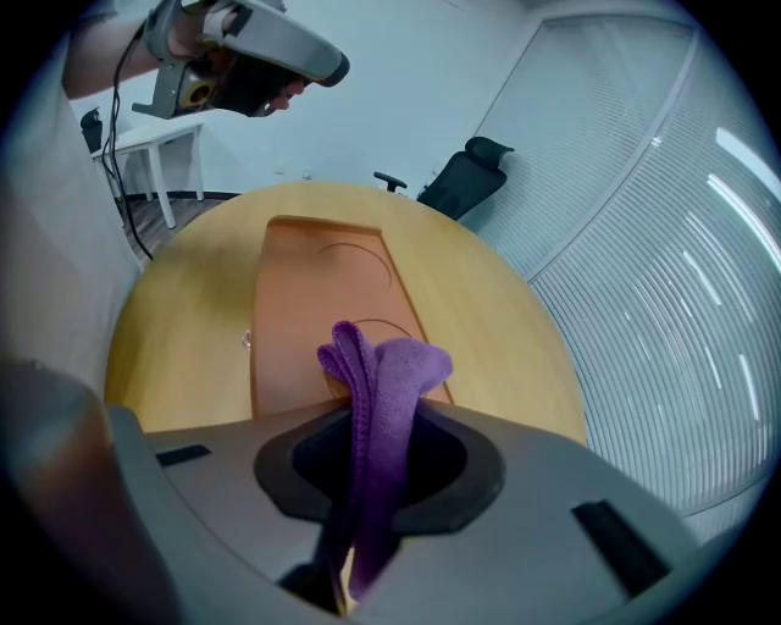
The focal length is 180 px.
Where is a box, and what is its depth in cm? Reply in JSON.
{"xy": [314, 293], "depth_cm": 15.7}
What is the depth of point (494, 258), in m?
0.621
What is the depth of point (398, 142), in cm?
121.6
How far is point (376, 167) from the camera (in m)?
1.391
